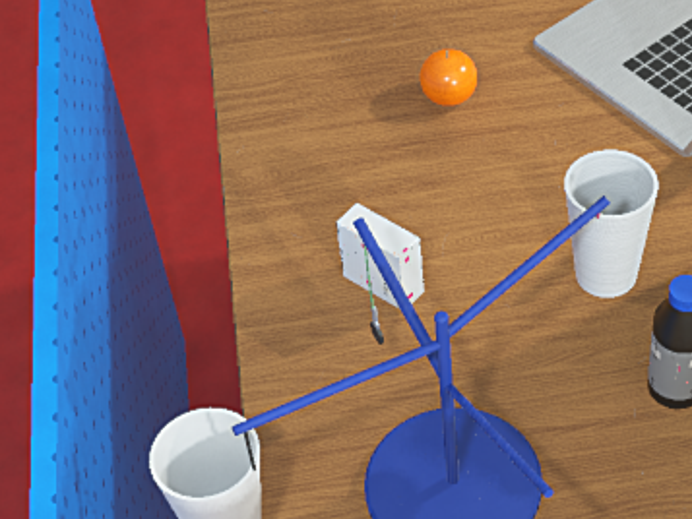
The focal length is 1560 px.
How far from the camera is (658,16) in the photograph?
172.0 cm

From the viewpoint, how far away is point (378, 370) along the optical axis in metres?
1.186

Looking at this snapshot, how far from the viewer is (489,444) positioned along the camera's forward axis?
137.6cm

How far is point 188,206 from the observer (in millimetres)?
2552

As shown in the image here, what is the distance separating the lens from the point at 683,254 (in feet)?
4.961

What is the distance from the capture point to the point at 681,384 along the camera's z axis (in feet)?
4.486

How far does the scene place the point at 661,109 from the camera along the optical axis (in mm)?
1626

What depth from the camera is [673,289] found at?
130.7cm

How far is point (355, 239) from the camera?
1.468 metres
